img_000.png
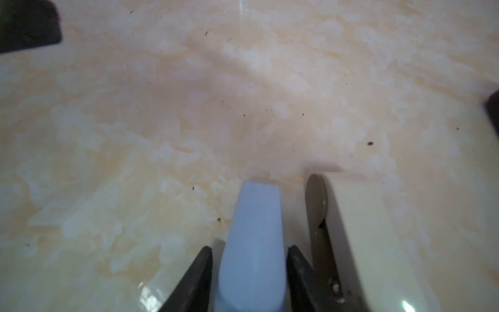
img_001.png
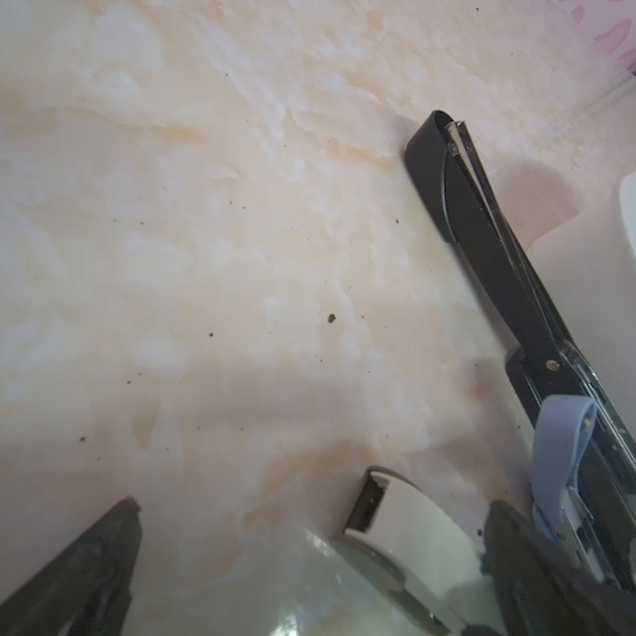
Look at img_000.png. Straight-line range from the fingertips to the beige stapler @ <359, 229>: 5.7 centimeters.
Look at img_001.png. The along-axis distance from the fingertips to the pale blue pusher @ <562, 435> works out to 5.4 centimeters.
